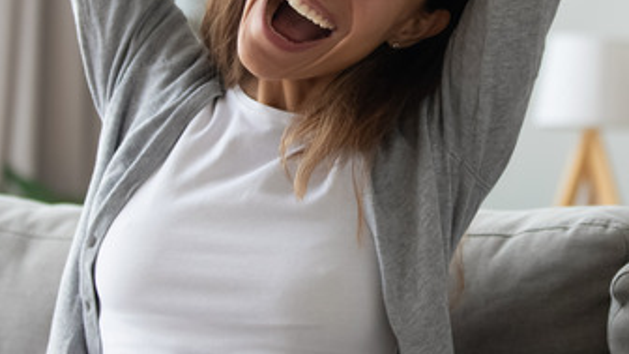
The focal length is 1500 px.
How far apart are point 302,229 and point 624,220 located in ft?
1.04

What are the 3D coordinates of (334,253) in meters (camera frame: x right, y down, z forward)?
(0.02, 0.07, 1.29)

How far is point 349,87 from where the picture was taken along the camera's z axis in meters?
1.40

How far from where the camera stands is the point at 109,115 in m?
1.48

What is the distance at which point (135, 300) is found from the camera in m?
1.34

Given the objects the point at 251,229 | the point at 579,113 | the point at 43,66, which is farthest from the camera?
the point at 43,66

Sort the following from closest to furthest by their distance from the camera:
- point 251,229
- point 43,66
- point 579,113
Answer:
point 251,229 → point 579,113 → point 43,66

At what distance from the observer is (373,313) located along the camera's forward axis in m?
1.29

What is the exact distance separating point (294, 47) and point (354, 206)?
0.16m

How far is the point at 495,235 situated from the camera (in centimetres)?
145

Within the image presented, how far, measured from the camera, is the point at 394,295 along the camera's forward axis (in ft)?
4.16

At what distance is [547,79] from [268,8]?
7.24ft

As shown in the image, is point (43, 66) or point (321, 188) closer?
point (321, 188)

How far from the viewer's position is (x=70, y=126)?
4166 millimetres

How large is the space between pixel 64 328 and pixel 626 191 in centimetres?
258

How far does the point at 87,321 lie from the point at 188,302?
13 cm

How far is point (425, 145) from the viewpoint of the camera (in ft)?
4.35

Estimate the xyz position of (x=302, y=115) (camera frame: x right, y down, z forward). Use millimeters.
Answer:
(-11, -57, 1390)

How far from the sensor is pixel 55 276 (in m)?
1.68

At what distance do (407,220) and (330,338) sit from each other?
0.12 metres

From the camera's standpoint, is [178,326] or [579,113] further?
[579,113]

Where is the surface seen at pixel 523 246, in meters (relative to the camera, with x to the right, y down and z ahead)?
(0.20, 0.06, 1.40)

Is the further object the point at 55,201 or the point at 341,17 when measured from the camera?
the point at 55,201
